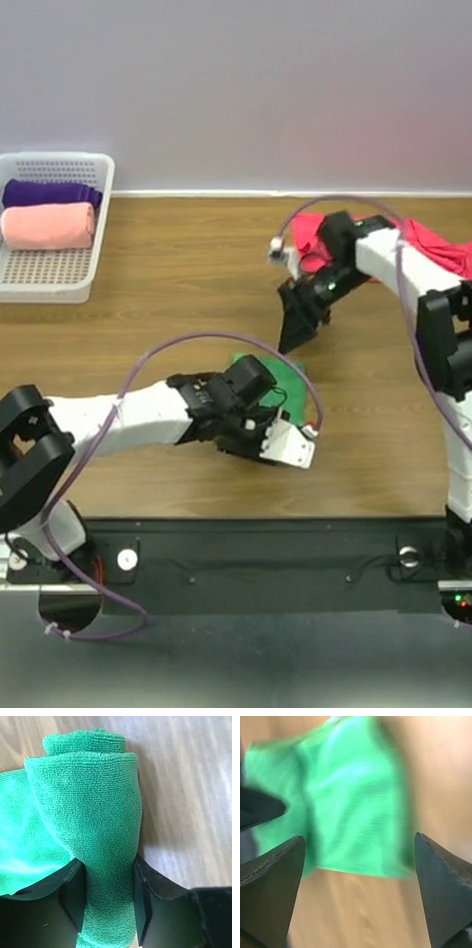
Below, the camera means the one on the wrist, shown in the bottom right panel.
Along the approach direction, how far is the green towel at pixel (x=335, y=794) past the fingertips? Reply in plain English.
Answer: The remaining forward travel before the fingers are even with the green towel at pixel (x=335, y=794) is 82 mm.
How far apart sideways are the gripper tips and the green towel at pixel (x=335, y=794), and in what direction? Reply in plain English.
Answer: In the left-right direction, the green towel at pixel (x=335, y=794) is displaced from the claw by 25 mm left.
